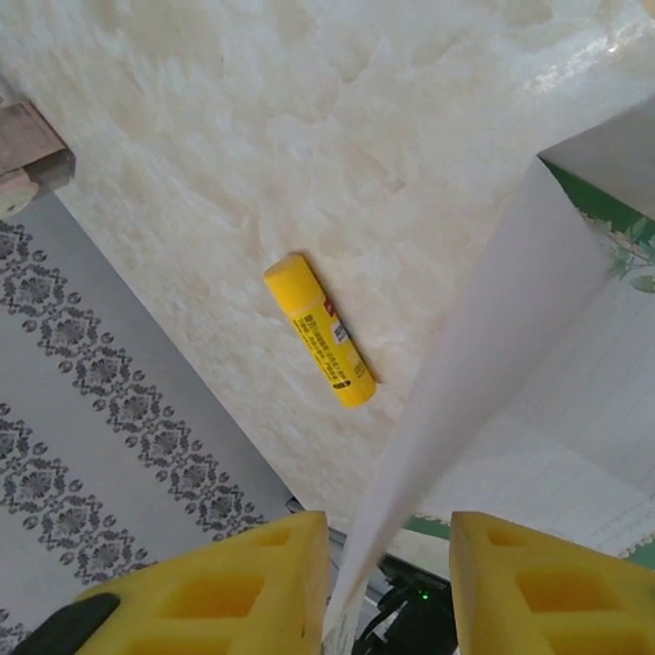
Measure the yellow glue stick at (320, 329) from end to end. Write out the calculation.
Physical span ≈ 9.7 cm
Opposite edges: (280, 262), (364, 401)
Span in pixels = √((364 − 280)² + (401 − 262)²) = 162 px
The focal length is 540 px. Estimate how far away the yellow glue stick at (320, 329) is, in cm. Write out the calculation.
Distance from the camera = focal length × physical span / span in pixels = 540 × 9.7 / 162 = 32.3 cm
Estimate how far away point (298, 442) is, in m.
0.542
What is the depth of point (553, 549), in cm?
7.4
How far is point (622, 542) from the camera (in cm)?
27.1
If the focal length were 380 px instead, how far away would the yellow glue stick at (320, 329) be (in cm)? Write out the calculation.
Distance from the camera = focal length × physical span / span in pixels = 380 × 9.7 / 162 = 22.8 cm
